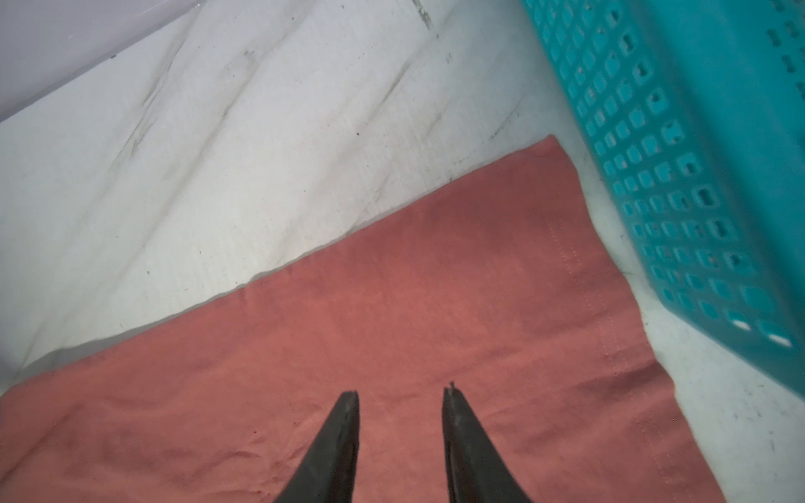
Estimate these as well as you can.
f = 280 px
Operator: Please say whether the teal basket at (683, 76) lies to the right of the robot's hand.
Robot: yes
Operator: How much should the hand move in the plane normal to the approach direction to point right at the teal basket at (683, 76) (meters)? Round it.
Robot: right: 0.09, up: 0.09
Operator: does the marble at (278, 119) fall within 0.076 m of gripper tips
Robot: no
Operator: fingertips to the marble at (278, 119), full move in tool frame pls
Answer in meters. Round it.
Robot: left: 0.08, up: 0.08, forward: 0.14
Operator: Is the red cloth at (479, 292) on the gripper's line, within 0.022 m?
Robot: no
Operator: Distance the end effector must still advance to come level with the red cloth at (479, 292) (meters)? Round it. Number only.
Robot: 0.08
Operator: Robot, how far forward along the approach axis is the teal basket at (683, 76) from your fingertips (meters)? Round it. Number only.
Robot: 0.04
